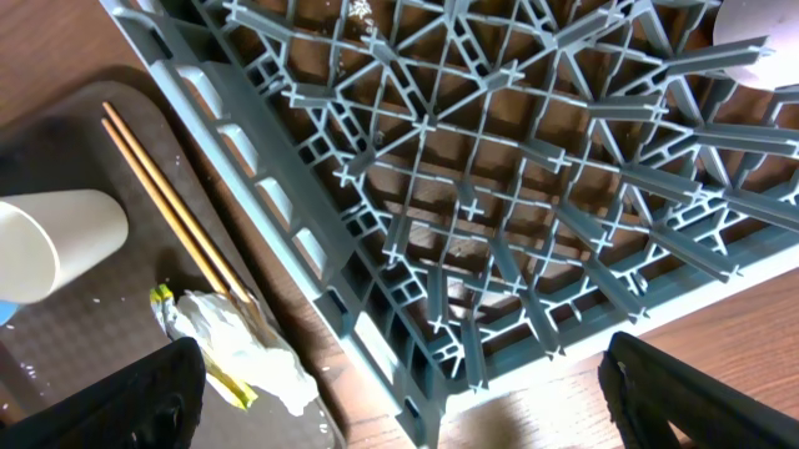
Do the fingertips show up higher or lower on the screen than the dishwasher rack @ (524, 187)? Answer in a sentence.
In the picture, the fingertips appear lower than the dishwasher rack @ (524, 187).

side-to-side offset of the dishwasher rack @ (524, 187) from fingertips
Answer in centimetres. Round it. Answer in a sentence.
To line the gripper up with the dishwasher rack @ (524, 187), it needs to move 10 cm to the right.

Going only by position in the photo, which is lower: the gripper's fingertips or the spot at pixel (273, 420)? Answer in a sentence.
The spot at pixel (273, 420) is lower in the photo.

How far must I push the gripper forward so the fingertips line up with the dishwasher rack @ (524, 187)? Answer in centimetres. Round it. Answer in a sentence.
The approach depth from the fingertips to the dishwasher rack @ (524, 187) is about 22 cm.

